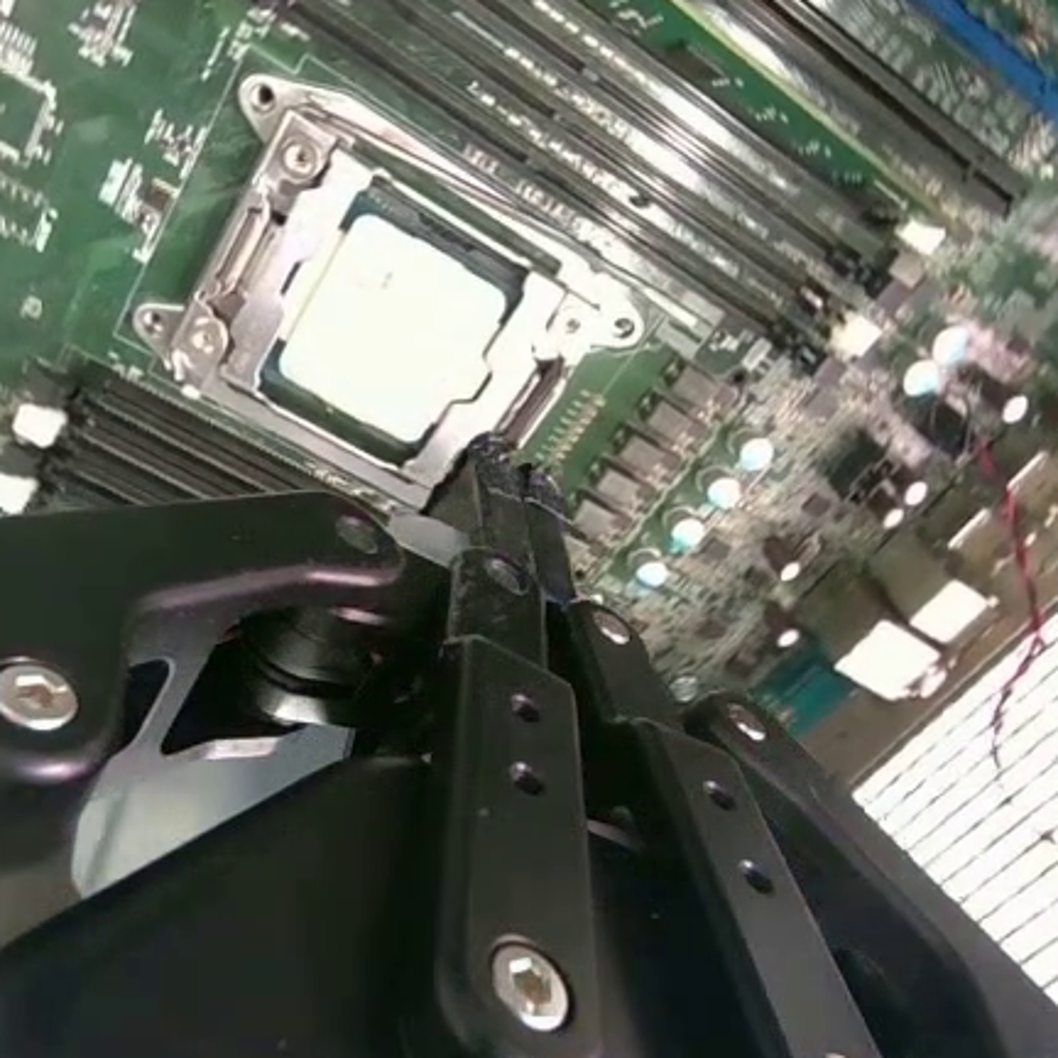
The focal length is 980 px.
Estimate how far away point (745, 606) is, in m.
0.269
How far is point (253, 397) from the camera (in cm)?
23.0
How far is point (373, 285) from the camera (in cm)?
21.3
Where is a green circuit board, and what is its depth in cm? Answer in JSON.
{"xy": [45, 148], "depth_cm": 20.5}
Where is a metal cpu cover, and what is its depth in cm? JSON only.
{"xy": [353, 322], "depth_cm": 21.7}
